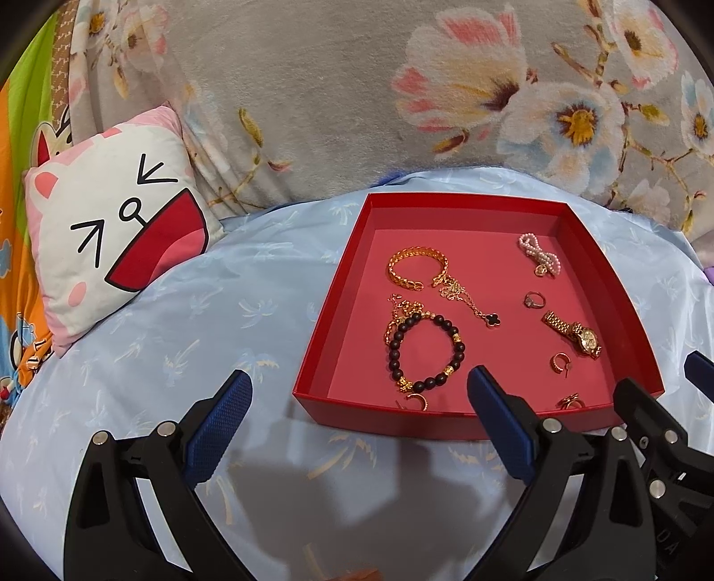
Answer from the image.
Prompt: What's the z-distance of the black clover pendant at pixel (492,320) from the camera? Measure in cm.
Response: 20.6 centimeters.

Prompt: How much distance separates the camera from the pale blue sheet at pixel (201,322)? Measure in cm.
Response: 26.3 centimeters.

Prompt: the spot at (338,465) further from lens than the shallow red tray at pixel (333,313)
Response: No.

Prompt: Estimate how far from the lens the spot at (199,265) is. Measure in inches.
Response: 12.7 inches.

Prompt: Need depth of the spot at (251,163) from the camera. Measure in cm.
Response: 39.6 centimeters.

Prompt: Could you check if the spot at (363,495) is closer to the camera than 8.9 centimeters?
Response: No.

